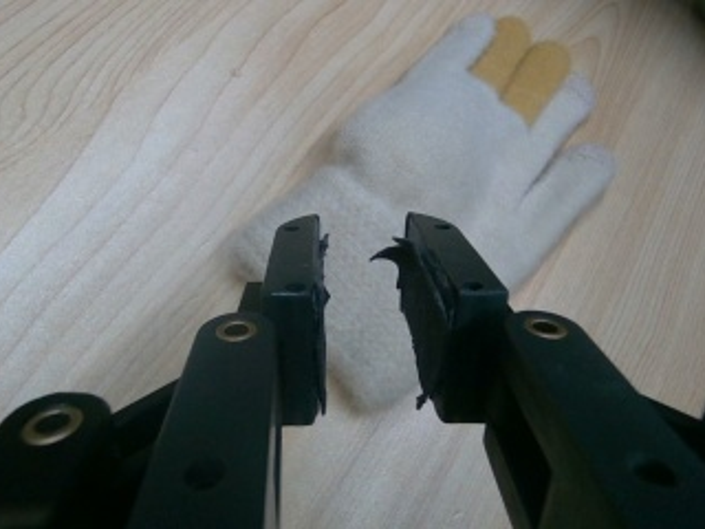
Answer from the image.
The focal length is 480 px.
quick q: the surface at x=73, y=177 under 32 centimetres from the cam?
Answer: Yes.
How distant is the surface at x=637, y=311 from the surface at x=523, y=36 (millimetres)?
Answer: 139 millimetres.
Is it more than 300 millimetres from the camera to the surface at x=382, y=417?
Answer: No.
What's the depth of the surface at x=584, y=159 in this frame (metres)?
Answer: 0.215 metres.
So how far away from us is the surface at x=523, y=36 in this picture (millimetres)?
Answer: 234 millimetres.
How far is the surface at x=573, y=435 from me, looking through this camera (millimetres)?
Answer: 56 millimetres.
